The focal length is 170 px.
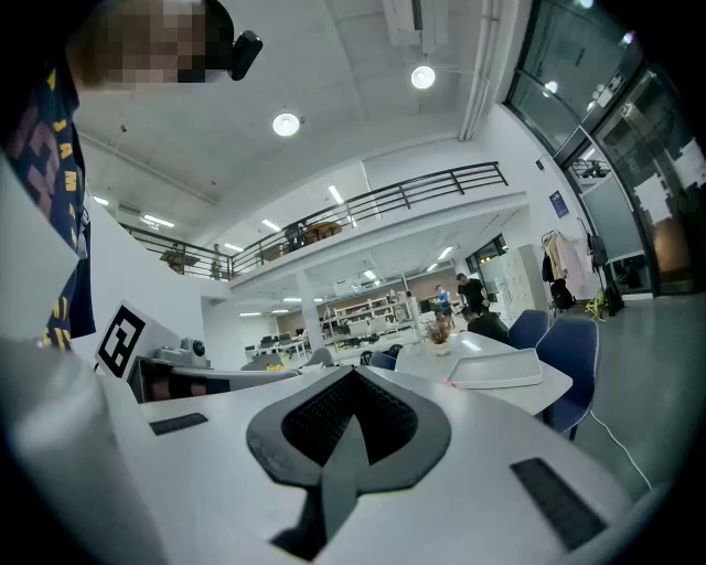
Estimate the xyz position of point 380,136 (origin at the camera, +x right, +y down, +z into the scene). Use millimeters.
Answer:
(607, -3619, 3209)

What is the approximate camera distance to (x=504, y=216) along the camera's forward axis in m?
3.178

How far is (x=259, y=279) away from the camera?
3.749m

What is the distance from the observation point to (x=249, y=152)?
10.461 feet

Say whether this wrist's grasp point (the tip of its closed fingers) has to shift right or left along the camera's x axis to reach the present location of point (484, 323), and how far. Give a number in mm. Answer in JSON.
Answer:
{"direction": "right", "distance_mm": 1682}

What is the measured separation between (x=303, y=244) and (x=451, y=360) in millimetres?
3859

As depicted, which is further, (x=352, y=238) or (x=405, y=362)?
(x=352, y=238)

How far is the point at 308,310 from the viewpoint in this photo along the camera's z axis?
10.968 ft

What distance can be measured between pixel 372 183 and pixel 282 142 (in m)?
2.460

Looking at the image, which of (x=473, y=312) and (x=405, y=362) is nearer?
(x=405, y=362)

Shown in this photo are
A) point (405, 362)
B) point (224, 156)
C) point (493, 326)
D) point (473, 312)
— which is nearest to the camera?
point (405, 362)

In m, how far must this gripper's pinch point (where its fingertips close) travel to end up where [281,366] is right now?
1.260

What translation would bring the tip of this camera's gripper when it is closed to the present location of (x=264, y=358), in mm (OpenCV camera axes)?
(-757, 553, 1139)

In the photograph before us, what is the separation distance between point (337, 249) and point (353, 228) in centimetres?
53.5

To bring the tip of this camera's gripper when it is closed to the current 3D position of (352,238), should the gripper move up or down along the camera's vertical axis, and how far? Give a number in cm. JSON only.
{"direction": "up", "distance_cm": 97.6}

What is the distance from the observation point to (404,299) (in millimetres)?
3065

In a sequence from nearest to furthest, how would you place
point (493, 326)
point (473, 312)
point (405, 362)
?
point (405, 362) < point (493, 326) < point (473, 312)

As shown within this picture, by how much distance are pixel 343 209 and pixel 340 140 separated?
1.721 m

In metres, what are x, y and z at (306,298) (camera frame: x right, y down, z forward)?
(-1.011, 0.256, 3.383)

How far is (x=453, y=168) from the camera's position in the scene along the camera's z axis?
3.010m

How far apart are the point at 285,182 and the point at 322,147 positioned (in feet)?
4.392

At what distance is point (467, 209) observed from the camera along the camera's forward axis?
2747 mm

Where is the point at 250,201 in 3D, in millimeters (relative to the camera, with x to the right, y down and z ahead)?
(-3018, -2469, 4095)

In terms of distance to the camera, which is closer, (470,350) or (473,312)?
(470,350)

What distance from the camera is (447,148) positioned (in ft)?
10.445

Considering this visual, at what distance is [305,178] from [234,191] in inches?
87.14

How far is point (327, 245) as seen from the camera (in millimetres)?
3267
